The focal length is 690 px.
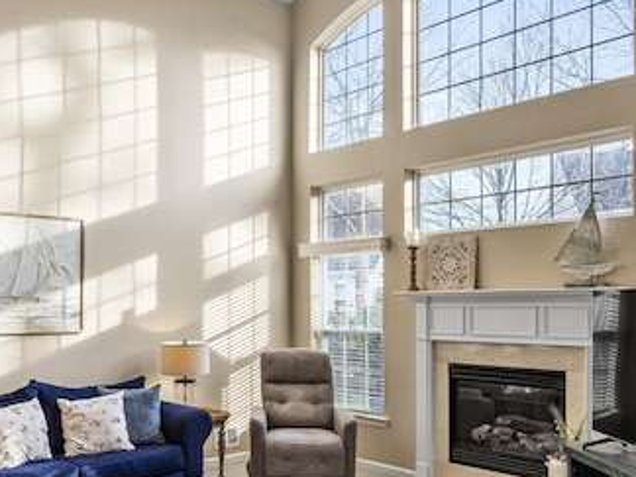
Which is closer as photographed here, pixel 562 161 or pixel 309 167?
pixel 562 161

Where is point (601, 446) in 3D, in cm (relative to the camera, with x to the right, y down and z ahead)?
(164, 123, 427)

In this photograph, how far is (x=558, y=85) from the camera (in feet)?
17.8

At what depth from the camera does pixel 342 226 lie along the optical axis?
6.63 m

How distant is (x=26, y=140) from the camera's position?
4.96 metres

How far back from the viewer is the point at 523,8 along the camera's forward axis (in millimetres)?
5726

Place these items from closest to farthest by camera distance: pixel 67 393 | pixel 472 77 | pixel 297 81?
pixel 67 393
pixel 472 77
pixel 297 81

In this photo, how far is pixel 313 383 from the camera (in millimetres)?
5690

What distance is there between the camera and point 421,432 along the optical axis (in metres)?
5.66

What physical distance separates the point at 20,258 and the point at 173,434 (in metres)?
1.71

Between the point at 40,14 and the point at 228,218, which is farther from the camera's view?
the point at 228,218

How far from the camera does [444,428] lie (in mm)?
5633

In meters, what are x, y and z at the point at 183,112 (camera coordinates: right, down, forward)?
(-1.18, -1.09, 6.06)

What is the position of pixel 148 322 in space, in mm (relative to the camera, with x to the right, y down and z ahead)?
(-1421, 703, 5636)

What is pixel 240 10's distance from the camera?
6.63 metres

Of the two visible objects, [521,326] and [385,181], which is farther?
[385,181]

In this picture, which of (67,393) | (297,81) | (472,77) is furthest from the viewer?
(297,81)

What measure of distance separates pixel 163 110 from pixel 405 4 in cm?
223

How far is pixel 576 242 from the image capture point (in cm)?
490

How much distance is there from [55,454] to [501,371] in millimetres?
3305

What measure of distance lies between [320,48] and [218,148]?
5.09 feet

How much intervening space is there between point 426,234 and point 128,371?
2698 millimetres

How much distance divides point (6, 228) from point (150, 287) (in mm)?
1325
